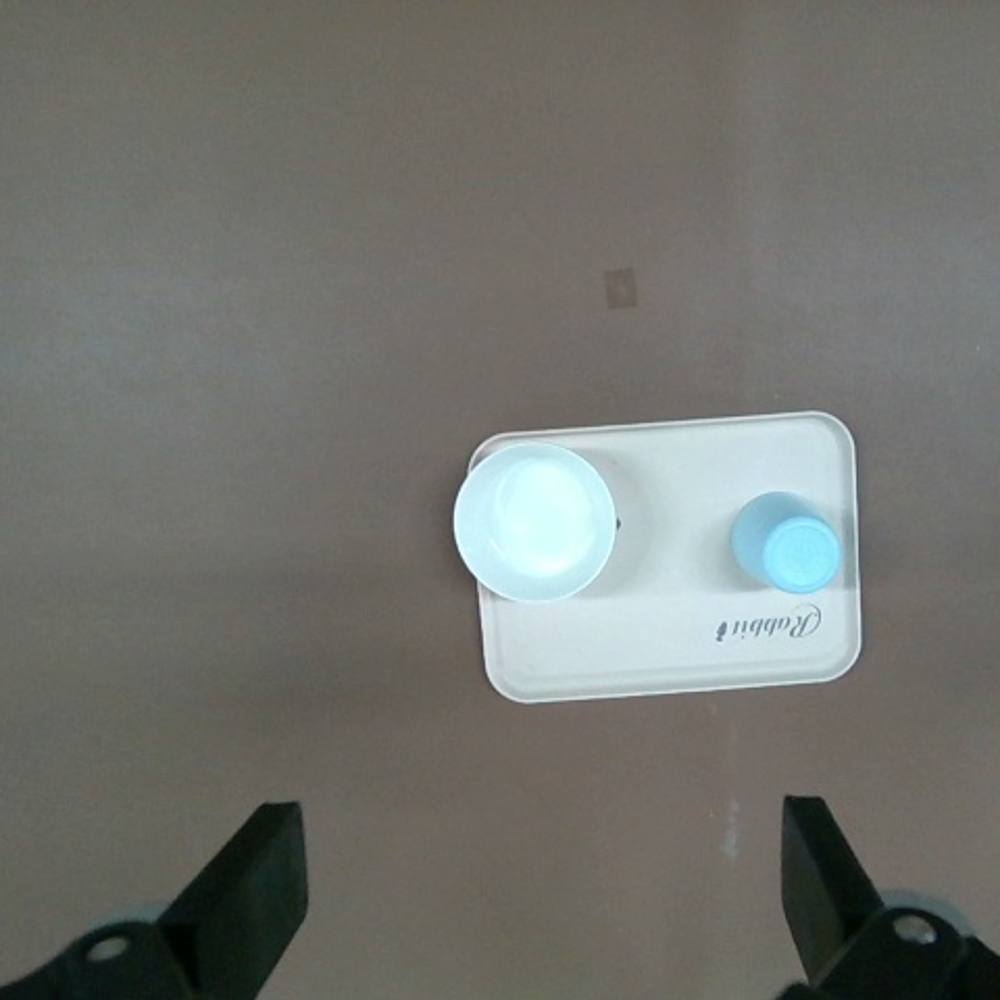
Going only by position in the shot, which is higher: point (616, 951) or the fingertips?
the fingertips

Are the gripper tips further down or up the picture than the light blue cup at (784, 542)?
down

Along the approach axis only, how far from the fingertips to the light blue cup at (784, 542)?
around 40cm

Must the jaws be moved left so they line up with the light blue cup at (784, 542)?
no

